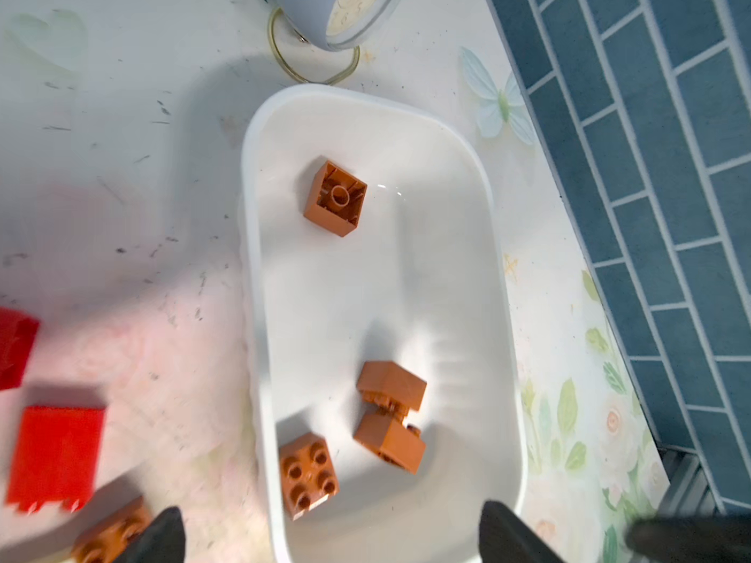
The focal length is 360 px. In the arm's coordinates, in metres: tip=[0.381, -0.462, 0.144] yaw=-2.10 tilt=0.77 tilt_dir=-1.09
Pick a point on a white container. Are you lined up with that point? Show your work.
White container: pixel (393, 292)
Where the gripper would land if lowered straight down: (224, 442)
Gap right in the image ≈ 0.117 m
Gap up in the image ≈ 0.091 m
Image right, in the arm's axes = (cos(yaw), sin(yaw)) = (cos(-2.10), sin(-2.10)) = (-0.505, -0.863)
Image up, in the arm's axes = (-sin(yaw), cos(yaw)) = (0.863, -0.505)
Move = gap right × image right + gap up × image up = 0.117 × (-0.505, -0.863) + 0.091 × (0.863, -0.505) = (0.019, -0.147) m
New position = tip + move = (0.381, -0.462) + (0.019, -0.147) = (0.400, -0.609) m
Length of the move = √(0.019² + (-0.147)²) = 0.148 m
Lined up (within 0.02 m)? 0.148 ≥ 0.02, so no
